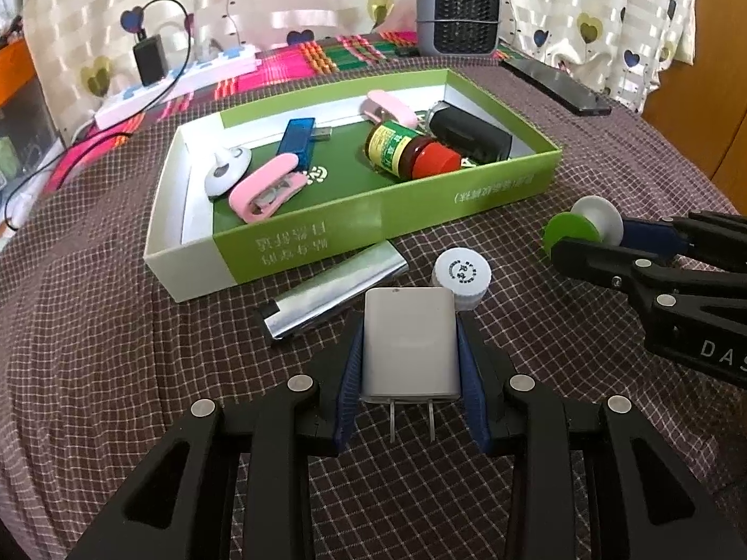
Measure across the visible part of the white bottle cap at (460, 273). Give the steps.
True size ≈ 2.8 cm
Endpoints: (442, 253), (482, 297)
Apparent size = √((482 - 442)² + (297 - 253)²) = 59 px
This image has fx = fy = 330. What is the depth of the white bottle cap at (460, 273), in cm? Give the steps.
Distance from the camera = focal length · true size / apparent size = 330 · 2.8 / 59 = 15.7 cm
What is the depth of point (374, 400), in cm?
9.9
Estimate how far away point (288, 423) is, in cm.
6.1
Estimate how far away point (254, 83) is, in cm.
33.3
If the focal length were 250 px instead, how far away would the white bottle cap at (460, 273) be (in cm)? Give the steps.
Distance from the camera = focal length · true size / apparent size = 250 · 2.8 / 59 = 11.9 cm
